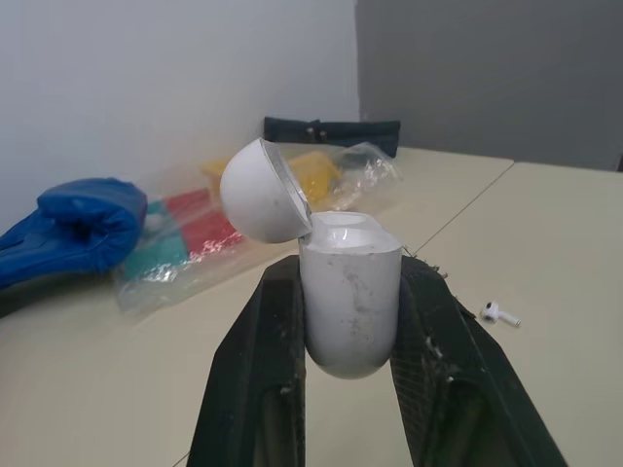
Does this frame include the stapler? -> Nope.
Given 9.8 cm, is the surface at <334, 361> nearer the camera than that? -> Yep.
